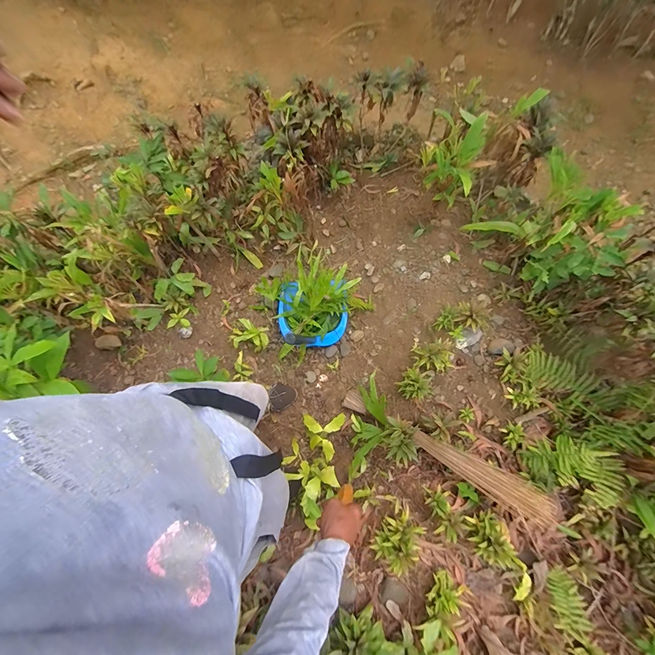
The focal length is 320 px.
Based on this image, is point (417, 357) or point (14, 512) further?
point (417, 357)

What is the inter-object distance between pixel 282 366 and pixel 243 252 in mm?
599

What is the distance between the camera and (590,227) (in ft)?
3.239

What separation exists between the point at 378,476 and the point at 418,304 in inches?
28.54

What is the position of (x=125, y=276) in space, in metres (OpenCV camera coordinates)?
(-0.841, -0.209, 1.337)

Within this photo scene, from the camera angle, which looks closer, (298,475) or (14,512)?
(14,512)

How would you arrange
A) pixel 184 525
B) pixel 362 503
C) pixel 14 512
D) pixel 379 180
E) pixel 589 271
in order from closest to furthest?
pixel 14 512, pixel 184 525, pixel 589 271, pixel 362 503, pixel 379 180

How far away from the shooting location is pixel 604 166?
1.824 m

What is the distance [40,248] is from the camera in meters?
1.305

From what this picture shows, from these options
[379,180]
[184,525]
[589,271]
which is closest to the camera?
[184,525]

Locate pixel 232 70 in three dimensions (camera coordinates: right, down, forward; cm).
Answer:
(-64.6, -175.2, 220.8)

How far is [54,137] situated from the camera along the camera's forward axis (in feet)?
6.389

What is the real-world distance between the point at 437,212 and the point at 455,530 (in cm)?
128.3

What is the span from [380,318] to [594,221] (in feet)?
2.588

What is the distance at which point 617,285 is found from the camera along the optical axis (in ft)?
3.370

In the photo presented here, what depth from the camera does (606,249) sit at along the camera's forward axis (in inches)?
38.49

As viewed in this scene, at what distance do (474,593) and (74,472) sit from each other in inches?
56.61

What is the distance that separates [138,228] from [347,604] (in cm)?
147.0

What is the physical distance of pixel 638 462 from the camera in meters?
1.006

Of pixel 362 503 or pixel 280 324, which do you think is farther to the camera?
pixel 280 324

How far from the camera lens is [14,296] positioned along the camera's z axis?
46.63 inches

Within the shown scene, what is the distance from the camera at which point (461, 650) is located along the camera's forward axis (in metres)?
1.049

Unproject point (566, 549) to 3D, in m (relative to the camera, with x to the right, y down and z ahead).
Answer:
(0.847, 0.787, 1.118)
